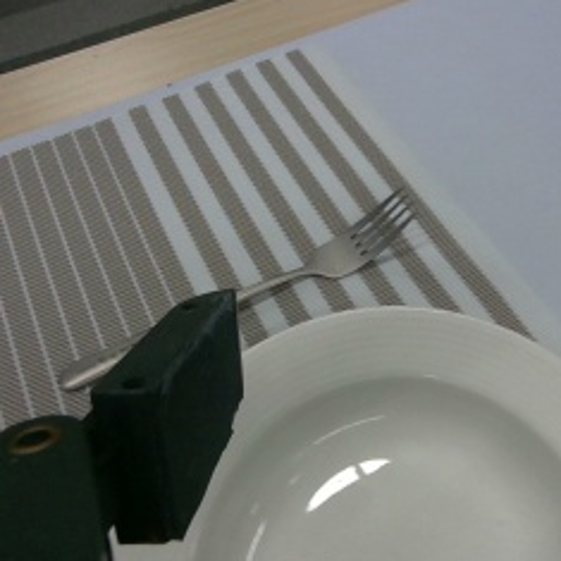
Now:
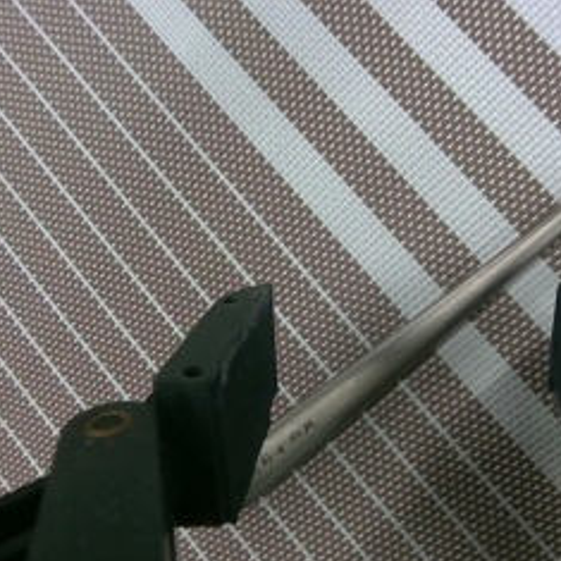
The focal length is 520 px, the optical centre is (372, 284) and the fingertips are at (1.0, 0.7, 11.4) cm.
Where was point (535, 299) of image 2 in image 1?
[265, 315]
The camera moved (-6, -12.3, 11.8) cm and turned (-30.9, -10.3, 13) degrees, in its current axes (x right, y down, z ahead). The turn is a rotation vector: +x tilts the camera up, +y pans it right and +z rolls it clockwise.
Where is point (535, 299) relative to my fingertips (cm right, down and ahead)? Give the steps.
Match in image 1: (265, 315)
Lens distortion: small
With the camera's turn undone = (265, 315) rotated by (30.9, 10.3, -13) degrees = (331, 34)
Parallax in y = 34 - 299 = -265 px
Pixels from centre = 34 - 284 = -250 px
Depth = (focal length × move down - pixels from centre × move ahead) / parallax = (520 × (-12.3) - (-250) × 11.8) / (-265) = (-6396 - (-2950)) / (-265) = -3446 / (-265) = 13.0 cm
Right of the camera = (x - centre x) × depth / focal length = (535 - 372) × 13.0 / 520 = 4.1 cm
Down from the camera = (y - centre y) × depth / focal length = (299 - 284) × 13.0 / 520 = 0.4 cm
From the fingertips = (right, down, depth) - fingertips = (4.1, 0.4, 13.0) - (1.0, 0.7, 11.4) = (3.1, -0.3, 1.6) cm
Would closing now pinch that exact spot? no
